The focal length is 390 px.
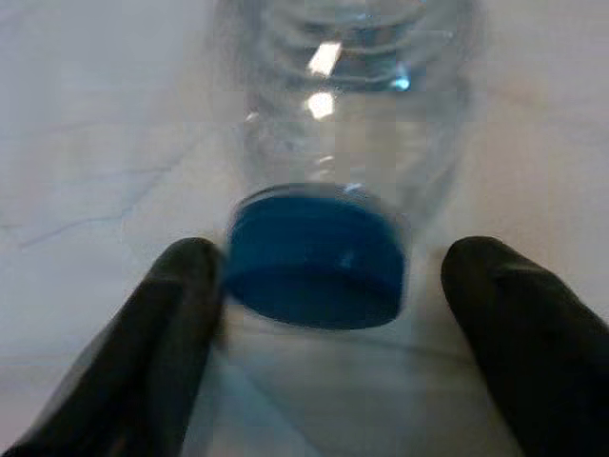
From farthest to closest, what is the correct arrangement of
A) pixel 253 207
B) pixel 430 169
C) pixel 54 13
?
pixel 54 13 → pixel 430 169 → pixel 253 207

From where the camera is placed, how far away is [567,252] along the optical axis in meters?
0.09

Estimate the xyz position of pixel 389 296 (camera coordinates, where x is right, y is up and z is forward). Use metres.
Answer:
(0.018, -0.015, 0.083)

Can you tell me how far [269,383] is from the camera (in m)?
0.09

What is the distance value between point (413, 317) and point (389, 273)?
0.02 m

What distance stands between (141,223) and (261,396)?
58 mm

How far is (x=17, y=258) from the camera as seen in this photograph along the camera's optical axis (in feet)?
0.36

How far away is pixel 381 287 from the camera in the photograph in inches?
3.12

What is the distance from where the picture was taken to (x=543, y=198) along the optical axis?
100mm

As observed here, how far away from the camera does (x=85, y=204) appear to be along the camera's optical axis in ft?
0.37

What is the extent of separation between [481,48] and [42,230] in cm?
14.4

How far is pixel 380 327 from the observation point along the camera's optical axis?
0.298 feet

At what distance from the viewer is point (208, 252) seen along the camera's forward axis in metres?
0.09

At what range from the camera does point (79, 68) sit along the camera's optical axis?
0.14 m

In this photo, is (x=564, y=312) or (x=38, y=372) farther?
(x=38, y=372)

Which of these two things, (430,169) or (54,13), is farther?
(54,13)

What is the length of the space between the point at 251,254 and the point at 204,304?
1.8 centimetres

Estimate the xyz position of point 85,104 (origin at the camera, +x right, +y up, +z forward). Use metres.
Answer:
(-0.076, 0.042, 0.133)

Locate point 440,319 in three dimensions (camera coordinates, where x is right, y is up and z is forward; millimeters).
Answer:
(32, -22, 91)

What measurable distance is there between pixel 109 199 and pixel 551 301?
11.3 cm

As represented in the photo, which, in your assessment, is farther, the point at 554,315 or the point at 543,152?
the point at 543,152

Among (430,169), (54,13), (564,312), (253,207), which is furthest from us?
(54,13)
